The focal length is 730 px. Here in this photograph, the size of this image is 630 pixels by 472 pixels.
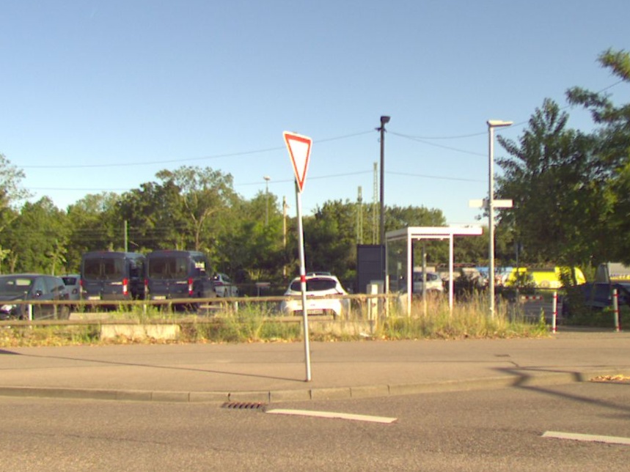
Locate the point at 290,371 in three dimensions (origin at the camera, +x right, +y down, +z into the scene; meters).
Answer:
(-0.36, 1.98, 10.82)

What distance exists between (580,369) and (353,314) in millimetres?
6345

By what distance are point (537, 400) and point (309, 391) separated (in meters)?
2.74

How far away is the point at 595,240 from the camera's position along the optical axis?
21418 millimetres

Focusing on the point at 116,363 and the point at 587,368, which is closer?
the point at 587,368

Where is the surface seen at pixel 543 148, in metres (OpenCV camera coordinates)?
(6.24, -2.31, 20.30)

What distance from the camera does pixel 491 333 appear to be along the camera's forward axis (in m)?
14.7

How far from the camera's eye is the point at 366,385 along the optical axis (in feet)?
31.0

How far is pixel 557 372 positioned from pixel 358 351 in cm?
391

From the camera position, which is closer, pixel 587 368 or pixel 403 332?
pixel 587 368

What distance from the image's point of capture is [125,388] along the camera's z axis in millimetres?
9654

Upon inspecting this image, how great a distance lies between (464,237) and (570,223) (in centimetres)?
315

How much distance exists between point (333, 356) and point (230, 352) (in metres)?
2.16

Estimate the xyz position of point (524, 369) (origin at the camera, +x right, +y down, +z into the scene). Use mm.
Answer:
(3028, 1880, 10608)

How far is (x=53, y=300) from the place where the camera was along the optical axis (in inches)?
678

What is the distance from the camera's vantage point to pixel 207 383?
984cm

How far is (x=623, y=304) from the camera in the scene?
62.8 ft

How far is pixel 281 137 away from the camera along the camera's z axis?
9172 mm

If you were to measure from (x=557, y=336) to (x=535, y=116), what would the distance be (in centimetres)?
759

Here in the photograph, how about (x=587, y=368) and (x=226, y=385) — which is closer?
(x=226, y=385)

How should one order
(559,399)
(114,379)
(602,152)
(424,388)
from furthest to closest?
(602,152) → (114,379) → (424,388) → (559,399)

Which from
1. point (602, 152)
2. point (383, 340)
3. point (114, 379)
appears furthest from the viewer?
point (602, 152)

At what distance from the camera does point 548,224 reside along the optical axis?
19932 mm
